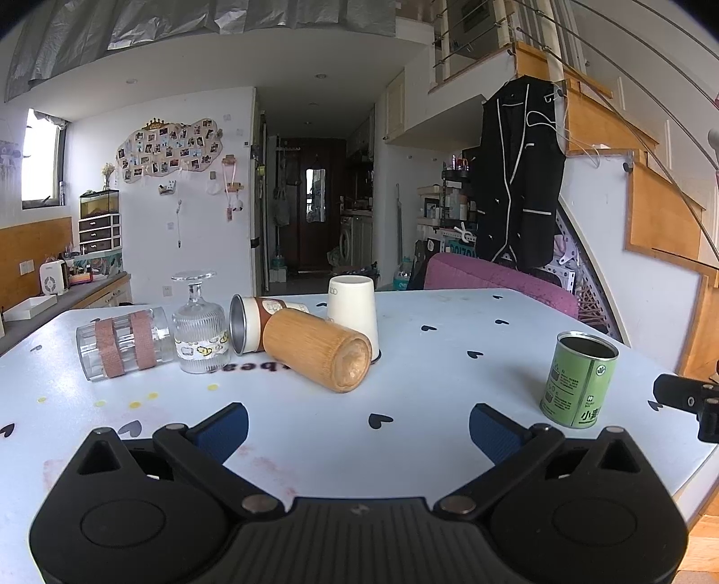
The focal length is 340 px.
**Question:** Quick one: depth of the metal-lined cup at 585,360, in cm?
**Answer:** It's 26.7 centimeters away.

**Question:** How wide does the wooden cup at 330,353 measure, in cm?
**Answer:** It's about 6.4 centimeters across.

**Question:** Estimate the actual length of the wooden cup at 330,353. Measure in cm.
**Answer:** Best guess, 13.4 centimeters.

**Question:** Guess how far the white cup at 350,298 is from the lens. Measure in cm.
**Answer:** The depth is 40.4 centimeters.

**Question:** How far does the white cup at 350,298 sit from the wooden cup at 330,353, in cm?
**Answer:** Around 9.5 centimeters.

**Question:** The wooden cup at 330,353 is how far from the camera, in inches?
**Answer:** About 13.1 inches from the camera.

